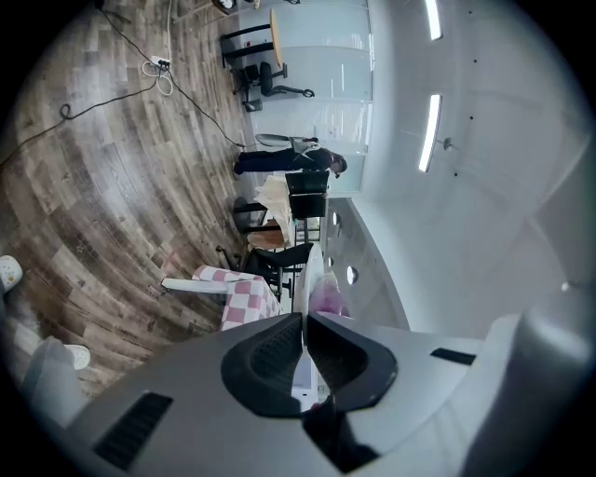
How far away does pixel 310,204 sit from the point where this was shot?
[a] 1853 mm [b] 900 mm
[a]
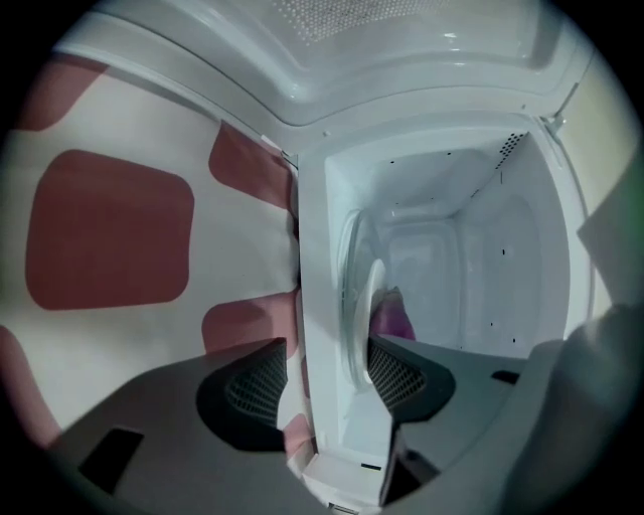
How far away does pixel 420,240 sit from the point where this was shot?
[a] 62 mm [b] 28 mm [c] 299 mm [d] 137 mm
[c]
